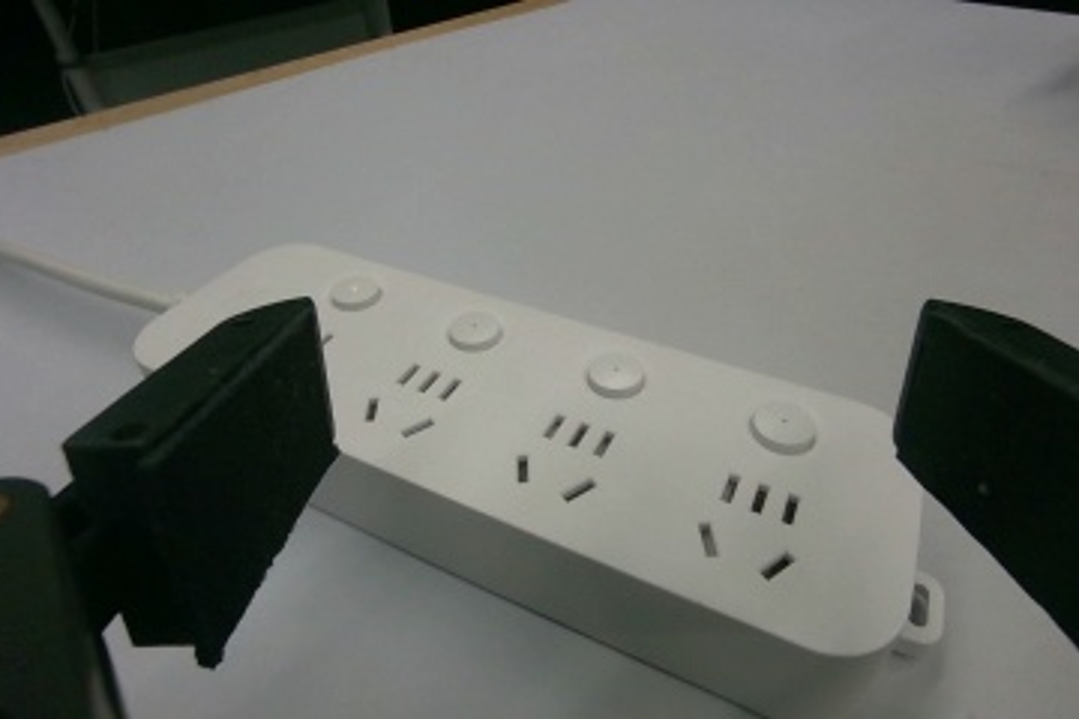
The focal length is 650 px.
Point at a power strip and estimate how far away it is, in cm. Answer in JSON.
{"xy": [675, 498], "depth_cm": 13.9}
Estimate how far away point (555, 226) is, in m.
0.291
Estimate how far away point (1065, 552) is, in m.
0.070
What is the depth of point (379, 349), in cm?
17.7
